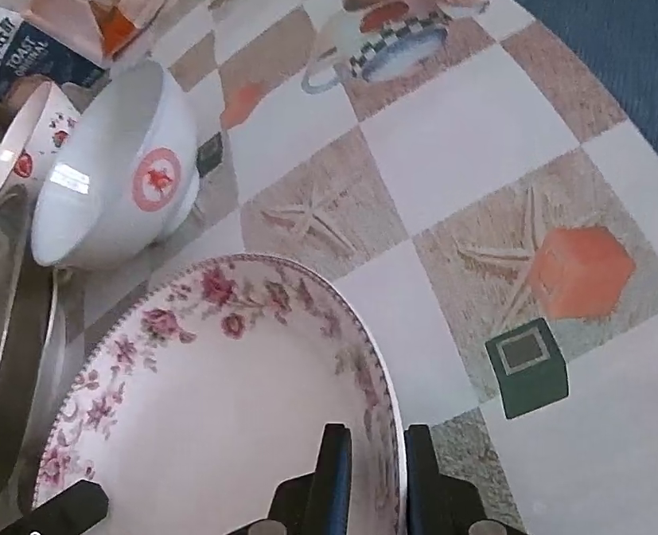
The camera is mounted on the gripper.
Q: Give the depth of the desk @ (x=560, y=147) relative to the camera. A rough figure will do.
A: 0.14m
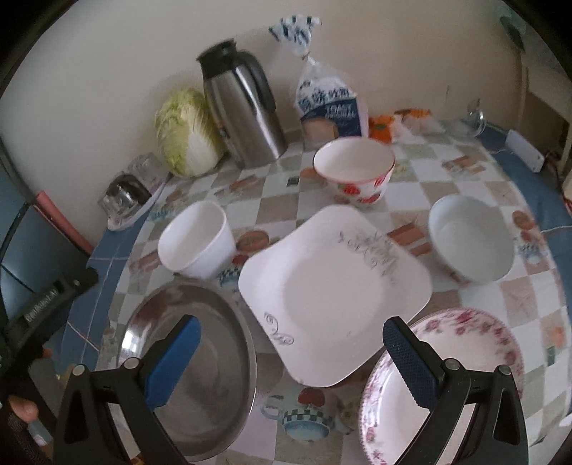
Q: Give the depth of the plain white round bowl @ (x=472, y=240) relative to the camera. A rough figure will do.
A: 0.20m
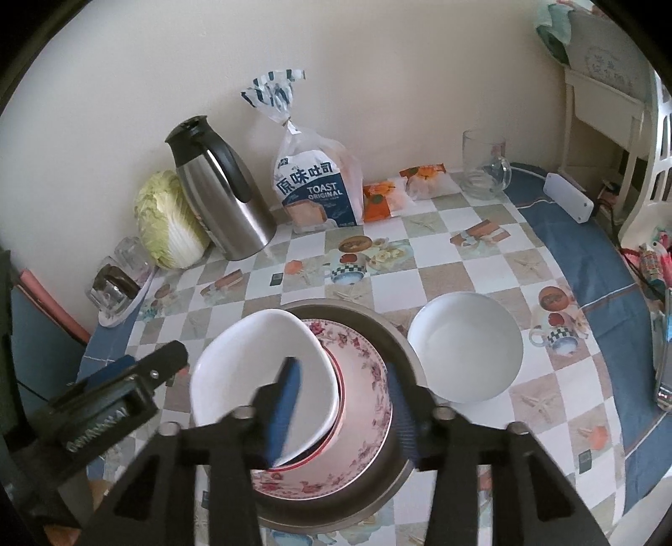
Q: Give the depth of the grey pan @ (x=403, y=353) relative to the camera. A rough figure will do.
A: 0.22m
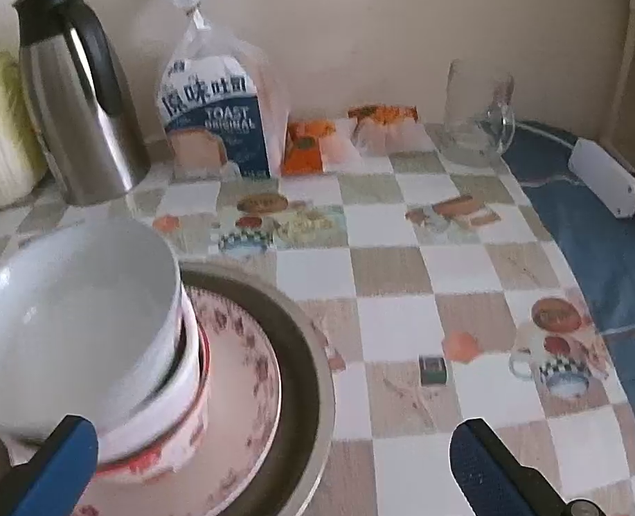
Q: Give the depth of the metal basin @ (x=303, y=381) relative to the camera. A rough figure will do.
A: 0.23m
